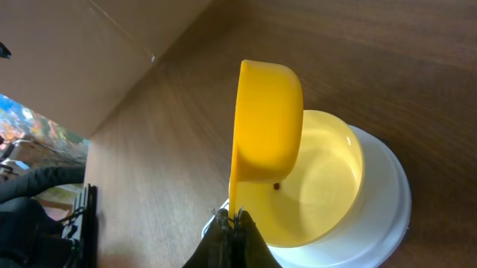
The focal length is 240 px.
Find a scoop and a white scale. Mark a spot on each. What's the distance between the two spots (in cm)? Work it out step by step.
Scoop: pixel (269, 108), depth ≈ 10.2 cm
White scale: pixel (361, 242), depth ≈ 18.2 cm
Offset in the image plane ≈ 12.4 cm
Depth offset = 18.2 − 10.2 = 8.0 cm
Total distance = √(offset in the image plane² + depth offset²) = √(12.4² + 8.0²) = 14.8 cm
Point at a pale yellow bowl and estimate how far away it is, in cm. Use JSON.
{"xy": [297, 211], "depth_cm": 22.0}
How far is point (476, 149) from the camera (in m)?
0.203
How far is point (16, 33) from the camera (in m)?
0.693
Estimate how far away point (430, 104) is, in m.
0.243
